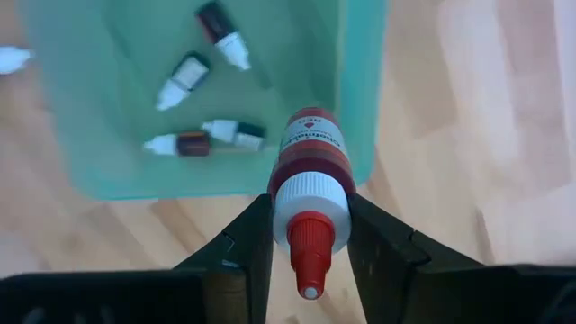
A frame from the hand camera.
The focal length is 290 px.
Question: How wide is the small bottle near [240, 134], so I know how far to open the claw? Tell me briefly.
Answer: My estimate is 1.7 cm.

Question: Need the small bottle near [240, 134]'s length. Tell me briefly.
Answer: It comes to about 5.2 cm.

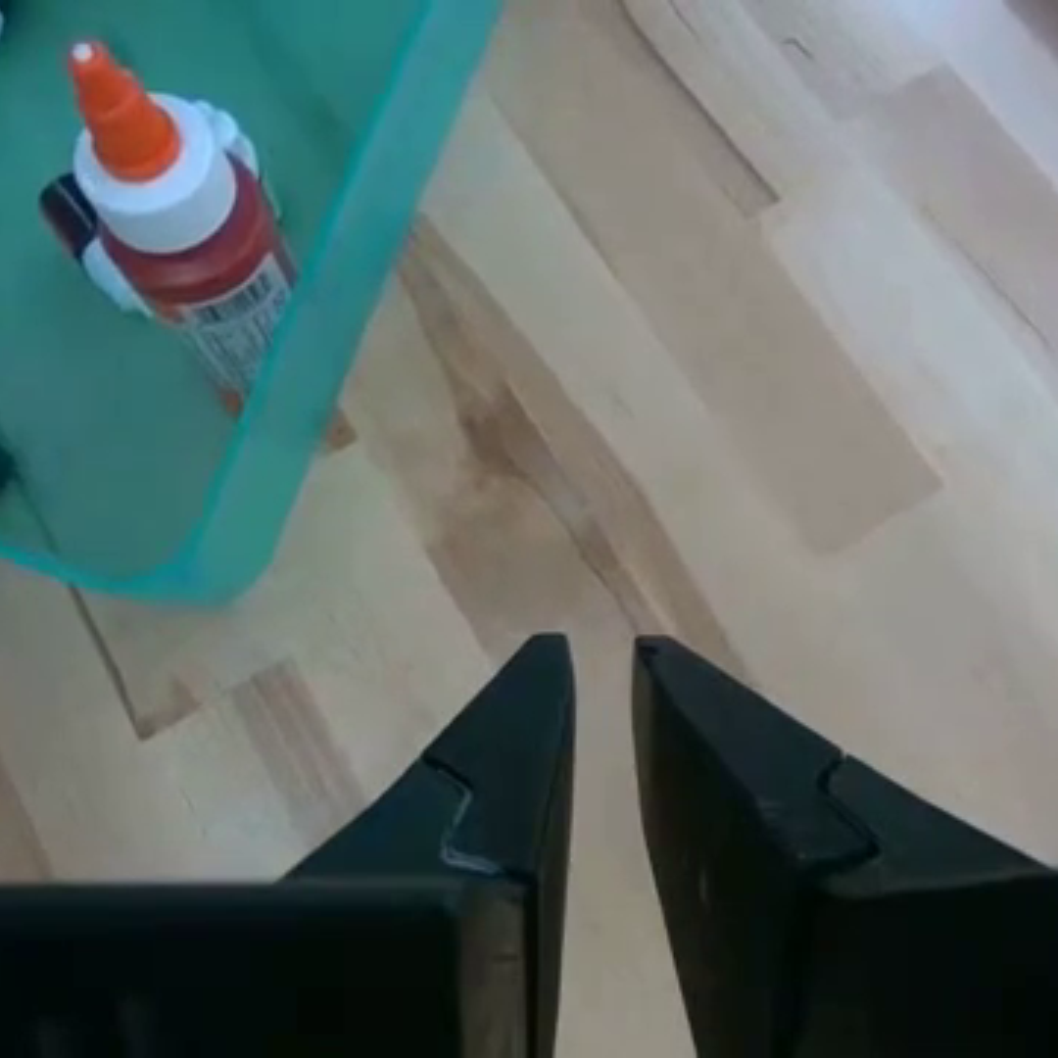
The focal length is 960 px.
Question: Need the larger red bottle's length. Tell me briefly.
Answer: It comes to about 6.2 cm.

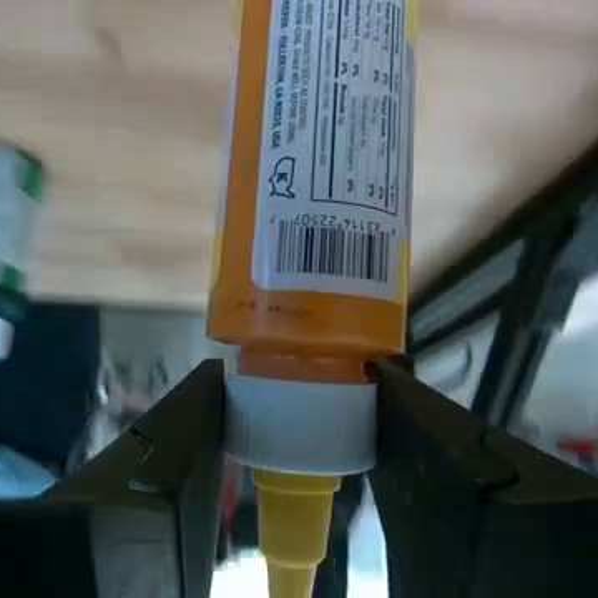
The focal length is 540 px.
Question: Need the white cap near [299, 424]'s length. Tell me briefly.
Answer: It comes to about 2.5 cm.

